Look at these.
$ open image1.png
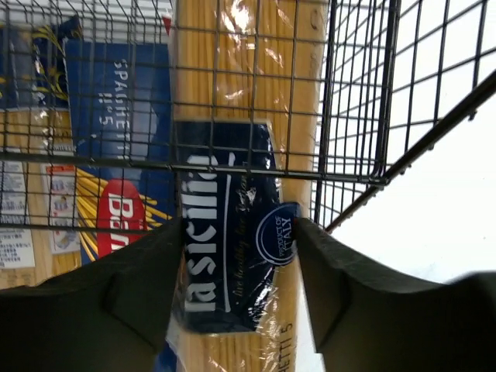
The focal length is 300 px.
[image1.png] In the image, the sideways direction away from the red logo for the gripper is right.
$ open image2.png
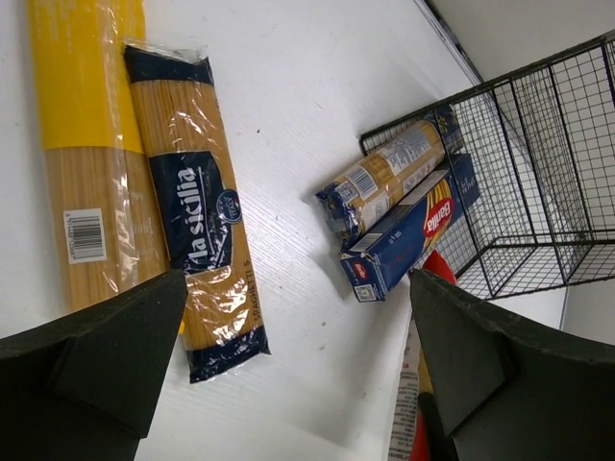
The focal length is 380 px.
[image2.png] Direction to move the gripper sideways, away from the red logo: left.
